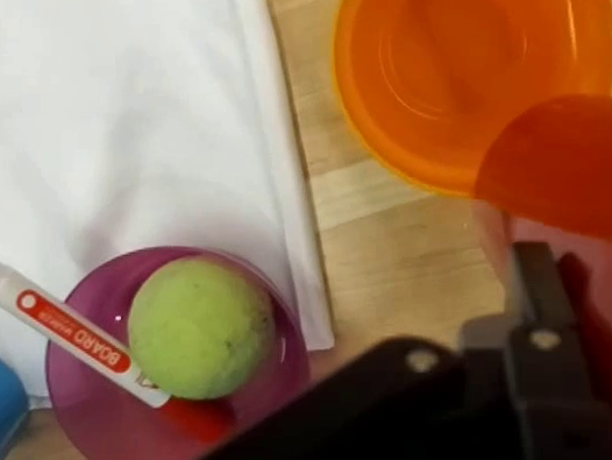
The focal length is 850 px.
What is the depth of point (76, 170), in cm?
41.2
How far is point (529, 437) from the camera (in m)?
0.096
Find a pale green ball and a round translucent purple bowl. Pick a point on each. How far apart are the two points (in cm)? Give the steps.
Pale green ball: pixel (204, 334), depth ~ 36.3 cm
Round translucent purple bowl: pixel (126, 437), depth ~ 40.8 cm
Offset in the image plane ~ 7.4 cm
Depth offset = 40.8 - 36.3 = 4.5 cm
Straight-line distance = sqrt(offset in the image plane**2 + depth offset**2) = sqrt(7.4**2 + 4.5**2) = 8.7 cm
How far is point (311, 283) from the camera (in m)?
0.418
